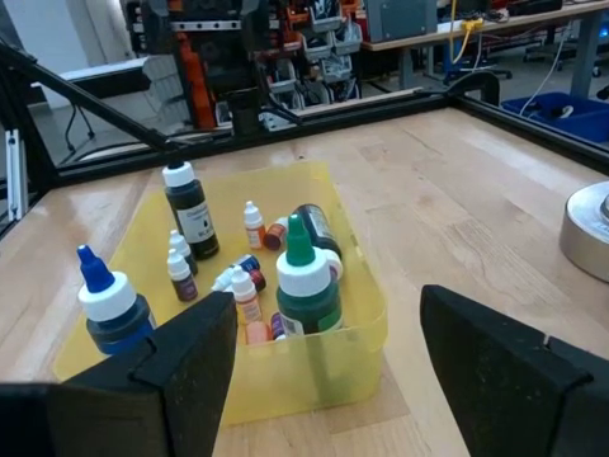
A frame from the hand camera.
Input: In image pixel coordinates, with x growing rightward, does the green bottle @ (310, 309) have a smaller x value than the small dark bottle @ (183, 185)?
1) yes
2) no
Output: 2
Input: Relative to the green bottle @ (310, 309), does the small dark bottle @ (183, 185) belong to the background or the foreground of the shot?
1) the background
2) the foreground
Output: 1
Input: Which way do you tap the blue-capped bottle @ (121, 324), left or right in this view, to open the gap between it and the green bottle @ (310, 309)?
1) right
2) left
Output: 2
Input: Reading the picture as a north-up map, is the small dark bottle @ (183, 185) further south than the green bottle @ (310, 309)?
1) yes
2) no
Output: 2
